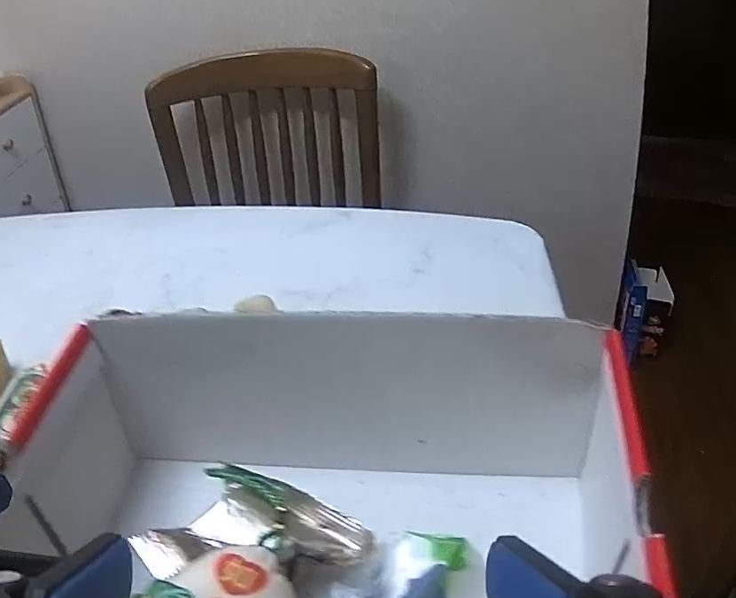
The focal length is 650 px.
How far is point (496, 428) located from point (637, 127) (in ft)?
3.631

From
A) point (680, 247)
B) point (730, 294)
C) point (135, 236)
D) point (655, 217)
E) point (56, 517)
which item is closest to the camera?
point (56, 517)

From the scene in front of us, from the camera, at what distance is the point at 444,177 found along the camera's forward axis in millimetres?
1373

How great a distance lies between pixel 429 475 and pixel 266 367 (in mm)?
115

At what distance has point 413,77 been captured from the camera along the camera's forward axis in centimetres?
125.7

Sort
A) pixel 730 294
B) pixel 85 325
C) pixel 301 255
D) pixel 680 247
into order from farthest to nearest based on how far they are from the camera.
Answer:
pixel 680 247
pixel 730 294
pixel 301 255
pixel 85 325

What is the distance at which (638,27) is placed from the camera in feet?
3.720

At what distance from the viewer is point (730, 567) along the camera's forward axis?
0.544 m

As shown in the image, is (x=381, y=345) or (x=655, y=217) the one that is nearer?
(x=381, y=345)

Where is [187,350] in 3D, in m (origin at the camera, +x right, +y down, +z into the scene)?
(-0.097, 0.027, 0.346)

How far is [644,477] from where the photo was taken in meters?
0.233

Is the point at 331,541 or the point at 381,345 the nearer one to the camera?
the point at 331,541

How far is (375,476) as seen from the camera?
37.6 centimetres

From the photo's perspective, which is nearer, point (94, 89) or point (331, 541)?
point (331, 541)

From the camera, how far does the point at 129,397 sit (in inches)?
14.44

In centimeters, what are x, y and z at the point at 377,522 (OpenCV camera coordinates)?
(0.6, 12.2, 34.9)

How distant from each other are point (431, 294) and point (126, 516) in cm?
29.3

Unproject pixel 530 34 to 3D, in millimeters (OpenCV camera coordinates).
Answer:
(316, -515, 1177)

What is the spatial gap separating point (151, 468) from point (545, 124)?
1.116m

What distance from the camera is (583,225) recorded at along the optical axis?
1388 millimetres

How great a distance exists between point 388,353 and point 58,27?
1294 millimetres

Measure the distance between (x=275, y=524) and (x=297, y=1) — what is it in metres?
1.131

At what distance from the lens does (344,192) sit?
52.11 inches
